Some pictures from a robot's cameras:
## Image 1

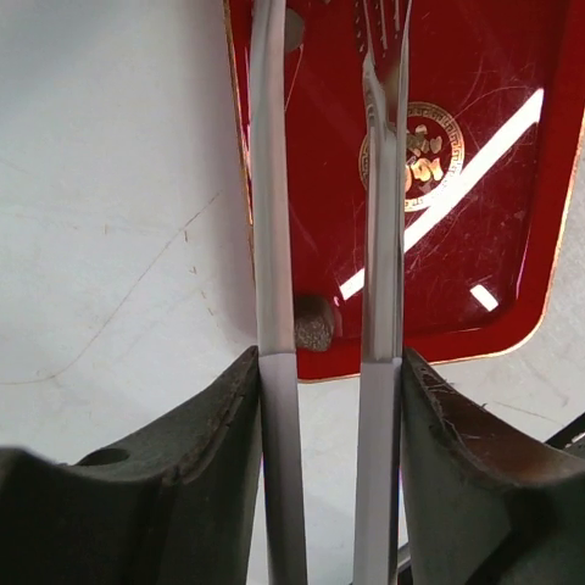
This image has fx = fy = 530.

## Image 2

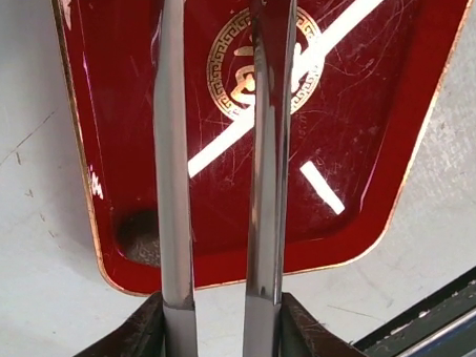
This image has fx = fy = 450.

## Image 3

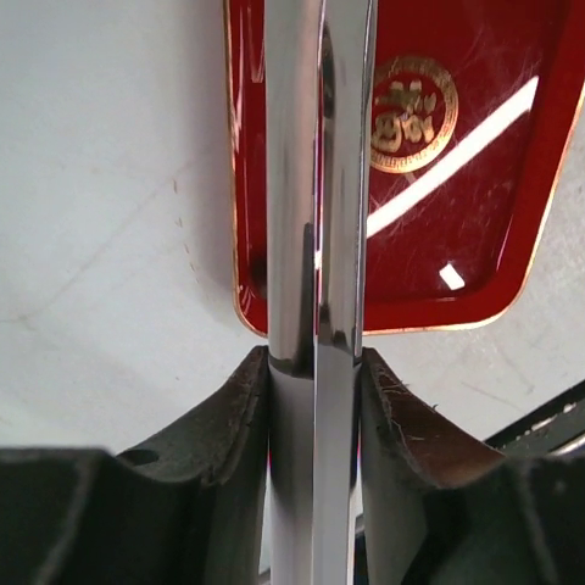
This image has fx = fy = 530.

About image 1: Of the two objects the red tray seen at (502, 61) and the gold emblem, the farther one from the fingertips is the red tray.
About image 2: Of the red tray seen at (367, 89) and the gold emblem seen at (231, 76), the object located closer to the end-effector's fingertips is the gold emblem.
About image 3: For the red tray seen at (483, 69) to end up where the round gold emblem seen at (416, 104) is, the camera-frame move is 3 centimeters left, 2 centimeters down and 0 centimeters forward.
